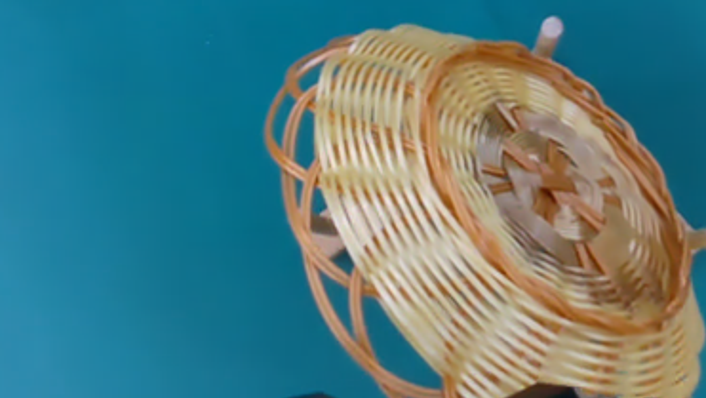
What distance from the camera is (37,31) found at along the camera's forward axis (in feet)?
1.604

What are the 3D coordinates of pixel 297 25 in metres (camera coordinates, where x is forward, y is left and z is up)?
(0.469, 0.030, 0.094)

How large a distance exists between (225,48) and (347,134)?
0.195 meters

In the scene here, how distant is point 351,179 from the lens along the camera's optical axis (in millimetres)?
290

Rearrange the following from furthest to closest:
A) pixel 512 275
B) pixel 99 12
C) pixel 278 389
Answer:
pixel 99 12 → pixel 278 389 → pixel 512 275

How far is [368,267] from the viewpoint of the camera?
0.277m

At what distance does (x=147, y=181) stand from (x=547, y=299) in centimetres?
26.1

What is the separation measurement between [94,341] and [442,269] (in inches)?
10.00

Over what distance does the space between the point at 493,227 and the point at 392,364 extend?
161 mm

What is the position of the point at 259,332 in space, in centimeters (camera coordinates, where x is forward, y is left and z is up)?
(45.5, 4.8, -6.9)

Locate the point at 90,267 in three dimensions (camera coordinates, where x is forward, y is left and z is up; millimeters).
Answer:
(471, 137, -36)

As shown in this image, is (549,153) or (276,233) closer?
(549,153)

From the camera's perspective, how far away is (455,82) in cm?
33.3

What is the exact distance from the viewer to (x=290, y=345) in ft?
1.485

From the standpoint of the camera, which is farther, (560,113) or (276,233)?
(276,233)

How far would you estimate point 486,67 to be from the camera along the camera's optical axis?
0.351 m

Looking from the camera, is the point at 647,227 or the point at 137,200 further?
the point at 137,200

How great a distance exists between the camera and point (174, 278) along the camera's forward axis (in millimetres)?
465

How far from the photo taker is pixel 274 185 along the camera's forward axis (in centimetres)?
46.2

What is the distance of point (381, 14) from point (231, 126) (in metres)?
0.101

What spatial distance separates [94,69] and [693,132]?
0.323 metres

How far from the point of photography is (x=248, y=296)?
0.458 meters

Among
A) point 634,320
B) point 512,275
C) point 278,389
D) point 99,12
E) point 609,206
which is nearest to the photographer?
point 512,275
